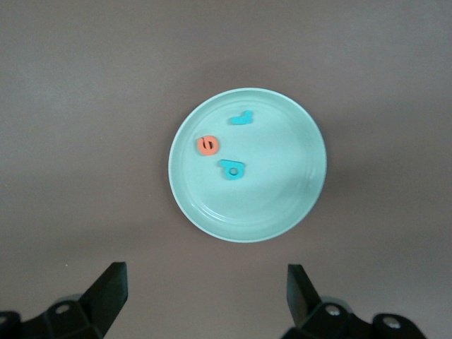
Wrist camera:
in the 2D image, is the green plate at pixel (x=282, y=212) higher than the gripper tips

yes

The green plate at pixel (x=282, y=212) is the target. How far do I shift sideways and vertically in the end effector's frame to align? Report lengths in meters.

0.09 meters to the right / 0.02 meters down

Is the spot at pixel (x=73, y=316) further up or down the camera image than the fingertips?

down

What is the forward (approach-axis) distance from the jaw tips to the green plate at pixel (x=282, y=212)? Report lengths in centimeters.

~21 centimeters

